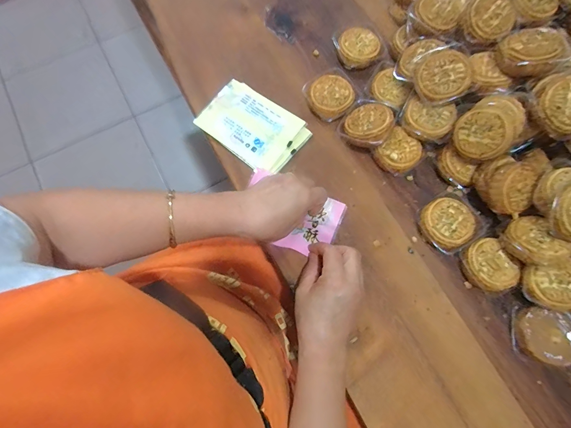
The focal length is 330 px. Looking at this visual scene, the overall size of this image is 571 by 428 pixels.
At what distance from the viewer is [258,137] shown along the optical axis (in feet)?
1.611

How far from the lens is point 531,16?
448mm

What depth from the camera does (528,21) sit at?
45.1 centimetres

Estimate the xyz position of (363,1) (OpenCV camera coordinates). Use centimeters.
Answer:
(14.2, -38.8, 59.4)

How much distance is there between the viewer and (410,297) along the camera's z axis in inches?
17.09

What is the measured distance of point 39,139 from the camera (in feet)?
4.809

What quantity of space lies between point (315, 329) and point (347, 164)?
0.242 metres

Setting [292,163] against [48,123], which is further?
[48,123]

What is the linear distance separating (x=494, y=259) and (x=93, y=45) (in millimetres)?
1633

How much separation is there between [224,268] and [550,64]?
0.503 meters

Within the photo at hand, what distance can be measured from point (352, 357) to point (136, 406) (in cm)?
30.7

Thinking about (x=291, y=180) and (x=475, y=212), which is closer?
(x=291, y=180)

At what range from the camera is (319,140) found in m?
0.499

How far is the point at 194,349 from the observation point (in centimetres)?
22.4

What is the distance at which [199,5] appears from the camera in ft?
1.868

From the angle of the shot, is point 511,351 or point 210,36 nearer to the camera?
point 511,351

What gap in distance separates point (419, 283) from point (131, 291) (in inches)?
14.03

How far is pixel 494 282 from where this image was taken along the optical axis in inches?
16.11

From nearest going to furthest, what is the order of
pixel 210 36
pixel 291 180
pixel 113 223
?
pixel 113 223
pixel 291 180
pixel 210 36

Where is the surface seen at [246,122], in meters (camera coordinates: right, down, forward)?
(-0.060, -0.139, 0.496)

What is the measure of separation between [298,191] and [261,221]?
0.060m

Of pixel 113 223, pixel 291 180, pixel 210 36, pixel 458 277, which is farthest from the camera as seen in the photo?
pixel 210 36

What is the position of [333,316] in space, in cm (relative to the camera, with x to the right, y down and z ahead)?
(5.4, 11.6, 36.9)
